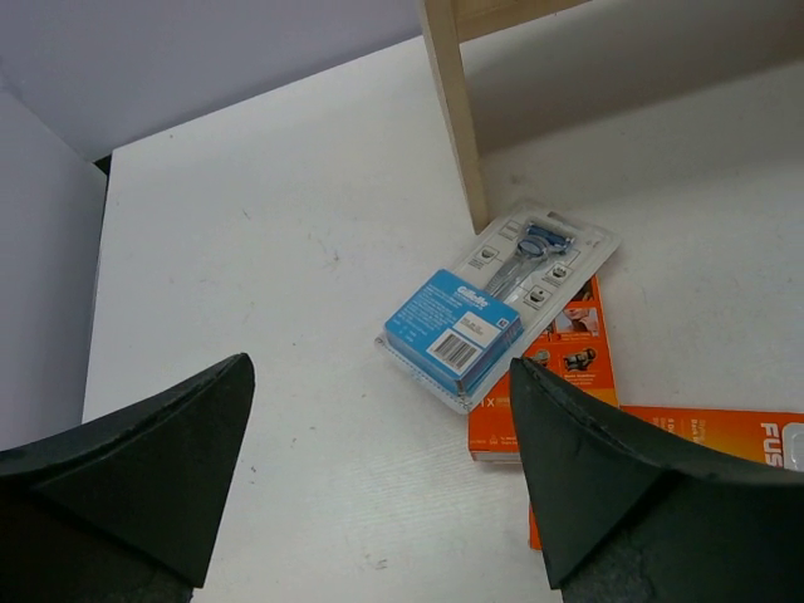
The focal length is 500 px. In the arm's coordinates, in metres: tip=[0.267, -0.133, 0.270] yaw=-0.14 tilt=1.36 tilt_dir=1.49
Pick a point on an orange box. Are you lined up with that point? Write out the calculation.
Orange box: at (573, 346)
Where the gripper would land, going straight down: (479, 480)
Error right in the image ≈ 0.077 m
Error up in the image ≈ 0.086 m
Image right, in the arm's axes = (cos(yaw), sin(yaw)) = (cos(-0.14), sin(-0.14)) = (0.990, -0.140)
Image up, in the arm's axes = (-sin(yaw), cos(yaw)) = (0.140, 0.990)
Move = error right × image right + error up × image up = 0.077 × (0.990, -0.140) + 0.086 × (0.140, 0.990) = (0.088, 0.074) m
Target = tip + move = (0.267, -0.133) + (0.088, 0.074) = (0.355, -0.059) m
Length of the move = √(0.088² + 0.074²) = 0.115 m
Lined up (within 0.02 m)? 0.115 ≥ 0.02, so no
